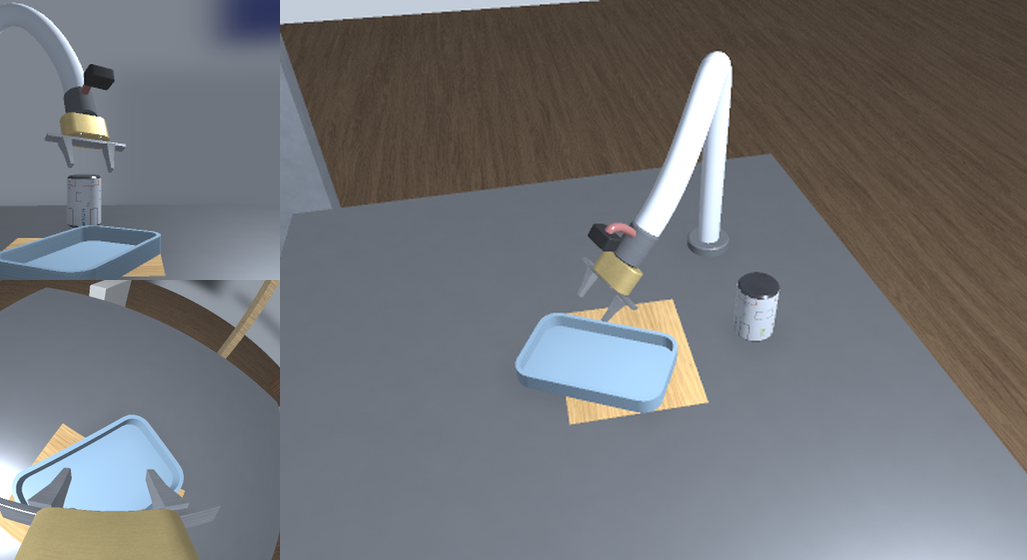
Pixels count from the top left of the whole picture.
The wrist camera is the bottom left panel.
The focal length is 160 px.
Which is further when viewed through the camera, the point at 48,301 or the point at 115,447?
the point at 48,301

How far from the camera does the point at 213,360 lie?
0.524 m

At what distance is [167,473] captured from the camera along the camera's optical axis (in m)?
0.289

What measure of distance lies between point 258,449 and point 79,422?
520mm

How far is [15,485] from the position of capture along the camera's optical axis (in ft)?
0.565

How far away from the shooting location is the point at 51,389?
0.288m

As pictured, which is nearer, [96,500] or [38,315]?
[96,500]

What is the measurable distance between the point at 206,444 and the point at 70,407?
307mm

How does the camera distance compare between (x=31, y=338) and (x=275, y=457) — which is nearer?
(x=31, y=338)

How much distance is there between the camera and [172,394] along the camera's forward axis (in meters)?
0.381

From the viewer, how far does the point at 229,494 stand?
0.316 m

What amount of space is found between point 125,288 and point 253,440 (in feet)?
4.563

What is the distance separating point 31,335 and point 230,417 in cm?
62.1

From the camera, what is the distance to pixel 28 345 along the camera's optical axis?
0.313 metres

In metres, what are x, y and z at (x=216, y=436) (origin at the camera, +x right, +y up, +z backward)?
(0.195, -0.044, -0.372)

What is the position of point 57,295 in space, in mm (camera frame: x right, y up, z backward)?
(-333, 533, -462)

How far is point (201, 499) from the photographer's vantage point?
0.291 metres

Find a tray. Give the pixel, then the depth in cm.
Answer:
[106, 469], 25.8 cm
